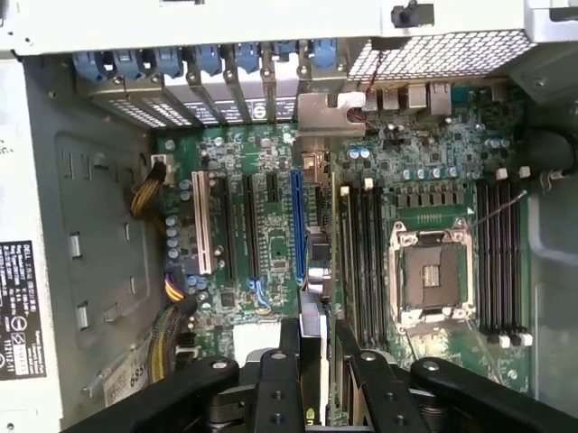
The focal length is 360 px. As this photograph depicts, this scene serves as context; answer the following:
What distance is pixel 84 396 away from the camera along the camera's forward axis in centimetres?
18.5

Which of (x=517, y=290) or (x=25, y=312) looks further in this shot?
(x=517, y=290)

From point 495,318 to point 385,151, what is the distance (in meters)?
0.180

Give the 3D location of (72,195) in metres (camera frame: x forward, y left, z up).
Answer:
(0.187, 0.114, 0.013)

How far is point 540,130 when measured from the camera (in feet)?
0.948

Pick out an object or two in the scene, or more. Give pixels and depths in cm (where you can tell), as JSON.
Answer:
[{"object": "metal bracket", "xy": [325, 113]}, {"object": "CPU socket", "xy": [430, 271], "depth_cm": 31.5}]

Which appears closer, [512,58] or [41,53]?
[41,53]

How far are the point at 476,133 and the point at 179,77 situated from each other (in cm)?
25.4

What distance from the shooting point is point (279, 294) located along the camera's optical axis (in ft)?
1.025

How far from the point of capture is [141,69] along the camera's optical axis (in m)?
0.184

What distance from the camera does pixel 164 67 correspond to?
7.14 inches

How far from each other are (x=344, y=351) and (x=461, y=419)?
0.119ft

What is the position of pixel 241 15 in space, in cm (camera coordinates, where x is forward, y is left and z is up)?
(15.1, 2.0, 8.8)

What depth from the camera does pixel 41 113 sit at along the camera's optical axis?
0.540ft

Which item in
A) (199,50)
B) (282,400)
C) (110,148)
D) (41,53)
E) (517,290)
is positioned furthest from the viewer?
(517,290)

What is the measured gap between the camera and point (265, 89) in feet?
0.697

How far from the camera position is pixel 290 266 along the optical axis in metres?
0.311

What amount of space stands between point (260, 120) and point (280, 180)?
2.08 inches
